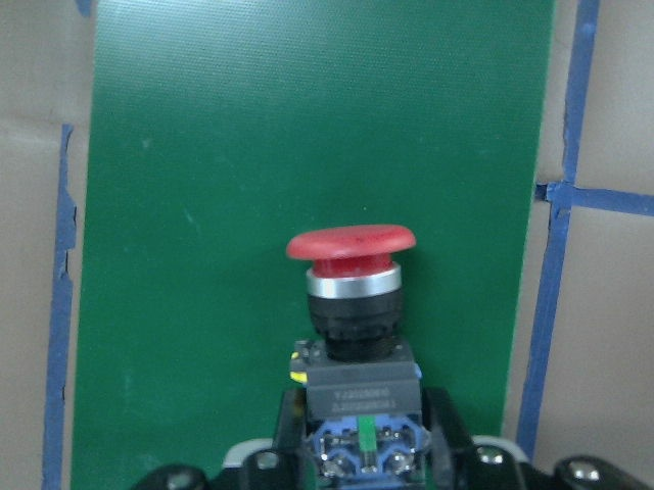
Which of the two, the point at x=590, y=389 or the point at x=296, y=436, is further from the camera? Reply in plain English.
Between the point at x=590, y=389 and the point at x=296, y=436, the one lying at greater depth is the point at x=590, y=389.

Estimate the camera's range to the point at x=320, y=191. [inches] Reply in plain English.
The point at x=320, y=191 is at a depth of 6.4 inches.

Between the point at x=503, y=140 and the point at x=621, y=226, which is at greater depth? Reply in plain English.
For the point at x=503, y=140 versus the point at x=621, y=226, the deeper object is the point at x=621, y=226.

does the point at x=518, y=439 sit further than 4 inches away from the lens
yes

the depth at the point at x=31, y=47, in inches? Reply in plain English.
The depth at the point at x=31, y=47 is 8.9 inches.

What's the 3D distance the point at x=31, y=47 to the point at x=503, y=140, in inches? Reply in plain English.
In the real scene, the point at x=31, y=47 and the point at x=503, y=140 are separated by 8.7 inches, point to point.

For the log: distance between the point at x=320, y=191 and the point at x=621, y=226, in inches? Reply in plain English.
The estimated distance from the point at x=621, y=226 to the point at x=320, y=191 is 6.4 inches.

